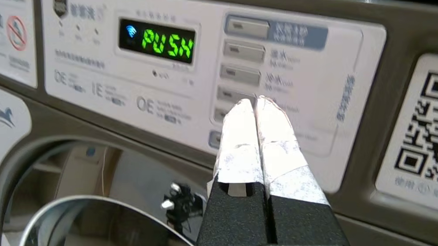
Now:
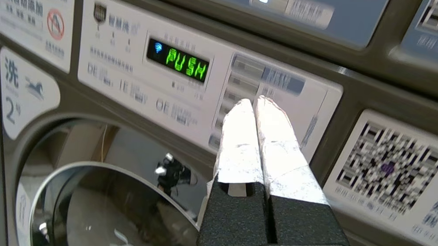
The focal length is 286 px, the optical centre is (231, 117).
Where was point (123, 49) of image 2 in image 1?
[92, 42]
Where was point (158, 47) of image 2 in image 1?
[131, 30]
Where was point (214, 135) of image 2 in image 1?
[215, 130]
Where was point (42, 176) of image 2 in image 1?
[26, 221]
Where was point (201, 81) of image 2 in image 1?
[189, 61]
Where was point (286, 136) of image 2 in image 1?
on the gripper
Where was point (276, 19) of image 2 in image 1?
out of view
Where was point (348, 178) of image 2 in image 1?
[413, 159]
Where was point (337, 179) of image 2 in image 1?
[396, 163]
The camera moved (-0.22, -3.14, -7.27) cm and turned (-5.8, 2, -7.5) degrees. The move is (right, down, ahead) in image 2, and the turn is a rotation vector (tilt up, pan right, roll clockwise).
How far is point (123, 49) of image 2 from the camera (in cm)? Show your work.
Match in image 1: (92, 42)
Lens distortion: small
With the camera's turn undone = (92, 42) rotated by (5.8, -2, 7.5) degrees = (88, -11)
Shift in y = -11 - 49 = -60 px
Pixels from centre = -11 - 117 = -128 px
Depth = (focal length * move down - pixels from centre * move ahead) / shift = (286 * (-3.14) - (-128) * (-7.27)) / (-60) = (-898.04 - 930.56) / (-60) = -1828.6 / (-60) = 30.5 cm
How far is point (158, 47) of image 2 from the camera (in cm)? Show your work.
Match in image 1: (131, 30)
Lens distortion: small
With the camera's turn undone = (131, 30) rotated by (5.8, -2, 7.5) degrees = (130, -18)
Shift in y = -18 - 47 = -65 px
Pixels from centre = -18 - 117 = -135 px
Depth = (focal length * move down - pixels from centre * move ahead) / shift = (286 * (-3.14) - (-135) * (-7.27)) / (-65) = (-898.04 - 981.45) / (-65) = -1879.49 / (-65) = 28.9 cm
